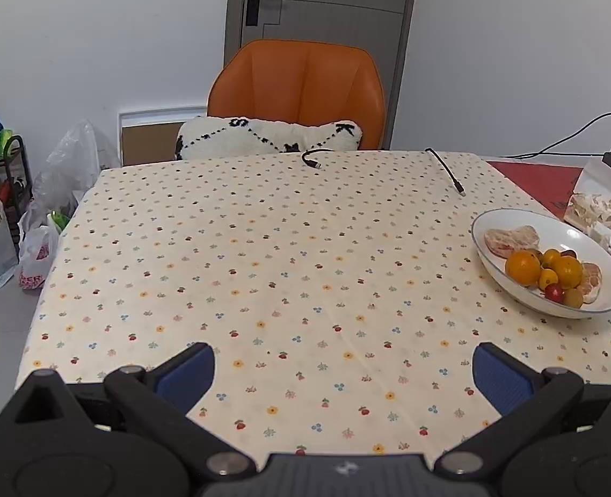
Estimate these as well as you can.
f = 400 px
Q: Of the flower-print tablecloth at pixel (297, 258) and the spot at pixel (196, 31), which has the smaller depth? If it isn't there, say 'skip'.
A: flower-print tablecloth at pixel (297, 258)
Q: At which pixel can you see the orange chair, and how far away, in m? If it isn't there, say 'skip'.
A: (297, 102), 1.073 metres
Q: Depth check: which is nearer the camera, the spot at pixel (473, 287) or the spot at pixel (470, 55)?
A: spot at pixel (473, 287)
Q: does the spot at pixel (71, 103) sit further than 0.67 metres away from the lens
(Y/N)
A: Y
